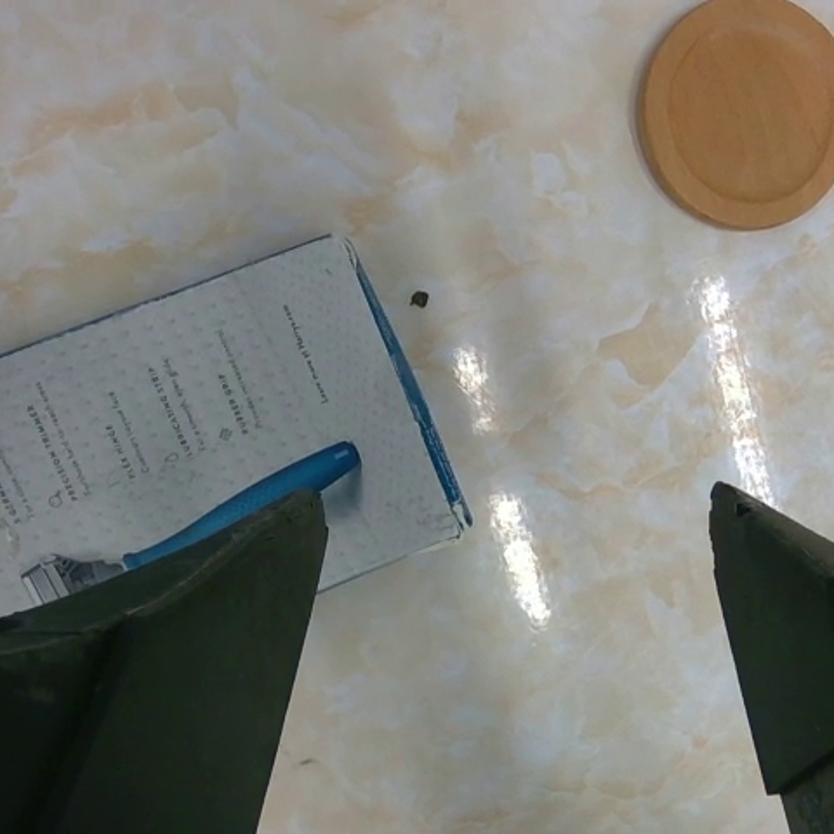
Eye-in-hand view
- If you stood opposite the camera facing the lens, which side is the round wooden coaster located at (749,87) on, left or right?
- Left.
- Which way should the gripper drift, right or left, to steer clear of the round wooden coaster located at (749,87)?
- Left.
